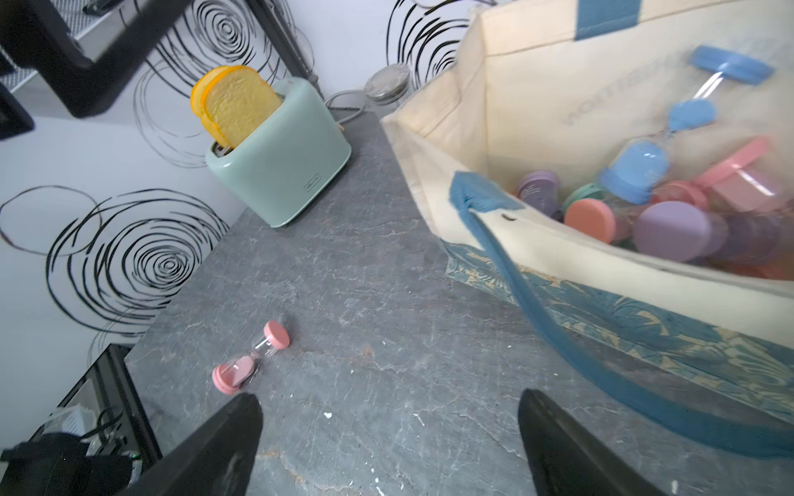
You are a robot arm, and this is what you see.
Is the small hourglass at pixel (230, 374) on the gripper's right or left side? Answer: Left.
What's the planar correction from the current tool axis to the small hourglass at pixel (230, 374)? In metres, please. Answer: 0.23 metres left; 0.24 metres down.
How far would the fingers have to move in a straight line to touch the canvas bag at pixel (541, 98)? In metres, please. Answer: 0.27 metres.
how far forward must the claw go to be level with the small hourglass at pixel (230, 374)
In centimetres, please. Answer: 21 centimetres.
